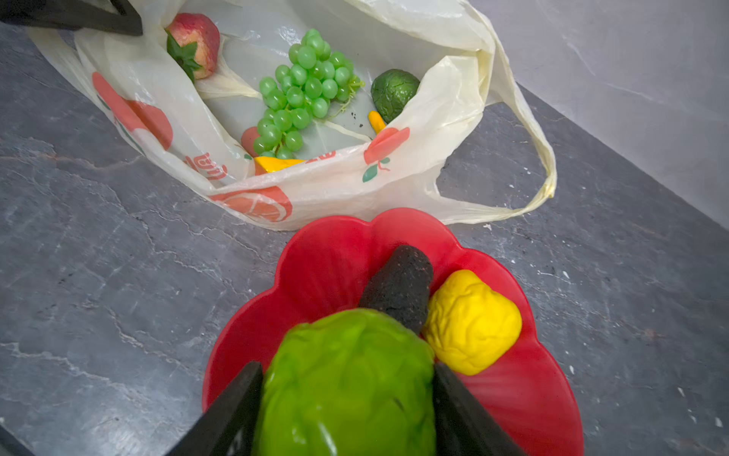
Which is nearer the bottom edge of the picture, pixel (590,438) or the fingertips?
pixel (590,438)

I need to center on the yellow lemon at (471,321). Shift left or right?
right

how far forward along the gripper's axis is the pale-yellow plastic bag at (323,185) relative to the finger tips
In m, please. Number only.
0.115

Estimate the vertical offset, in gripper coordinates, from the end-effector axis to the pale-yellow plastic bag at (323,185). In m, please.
0.031 up

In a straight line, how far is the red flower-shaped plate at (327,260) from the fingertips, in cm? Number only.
12.0

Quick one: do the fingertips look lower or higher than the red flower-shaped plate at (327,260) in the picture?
lower

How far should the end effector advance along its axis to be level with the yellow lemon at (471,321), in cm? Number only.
6.9

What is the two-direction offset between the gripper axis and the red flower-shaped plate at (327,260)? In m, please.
0.016 left and 0.030 down

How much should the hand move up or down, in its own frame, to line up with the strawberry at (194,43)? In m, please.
0.125 up

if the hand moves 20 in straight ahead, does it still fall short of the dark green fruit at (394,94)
nope

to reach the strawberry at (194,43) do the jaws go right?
nope

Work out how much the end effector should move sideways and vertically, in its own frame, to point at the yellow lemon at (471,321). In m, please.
0.087 right and 0.047 down

